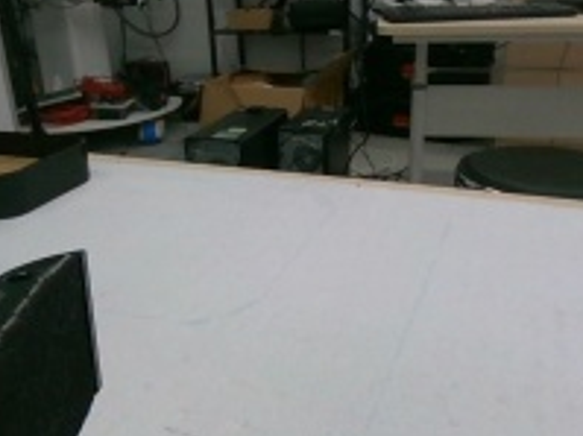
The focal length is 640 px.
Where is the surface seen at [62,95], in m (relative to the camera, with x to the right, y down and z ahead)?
(-1.003, -0.537, 2.818)

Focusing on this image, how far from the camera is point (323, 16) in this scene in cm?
292.9

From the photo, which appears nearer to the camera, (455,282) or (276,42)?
(455,282)

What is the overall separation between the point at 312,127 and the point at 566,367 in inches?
64.29

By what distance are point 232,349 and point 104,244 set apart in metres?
0.139

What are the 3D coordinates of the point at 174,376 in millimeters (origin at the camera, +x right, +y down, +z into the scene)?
(-46, 63, 248)

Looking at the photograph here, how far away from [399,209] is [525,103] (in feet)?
5.199

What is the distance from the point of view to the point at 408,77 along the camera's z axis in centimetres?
283.0

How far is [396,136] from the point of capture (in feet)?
9.667

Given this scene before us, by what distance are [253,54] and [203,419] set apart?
3.191 metres

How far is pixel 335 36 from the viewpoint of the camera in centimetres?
311.6

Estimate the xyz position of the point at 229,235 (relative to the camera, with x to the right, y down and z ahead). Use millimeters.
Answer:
(-36, 11, 374)

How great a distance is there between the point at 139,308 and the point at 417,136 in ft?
5.402

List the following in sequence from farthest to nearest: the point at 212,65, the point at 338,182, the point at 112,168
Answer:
1. the point at 212,65
2. the point at 112,168
3. the point at 338,182

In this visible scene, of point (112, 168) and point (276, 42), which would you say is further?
point (276, 42)

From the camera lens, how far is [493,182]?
1.105 meters

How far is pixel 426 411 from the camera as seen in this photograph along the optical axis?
22.4 cm

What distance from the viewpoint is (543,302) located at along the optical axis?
0.293 m

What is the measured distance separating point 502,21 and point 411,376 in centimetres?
131.9

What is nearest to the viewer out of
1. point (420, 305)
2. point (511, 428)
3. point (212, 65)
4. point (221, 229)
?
point (511, 428)

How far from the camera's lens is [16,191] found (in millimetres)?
409

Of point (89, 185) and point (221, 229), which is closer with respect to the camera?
point (221, 229)

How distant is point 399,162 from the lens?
2.595 metres
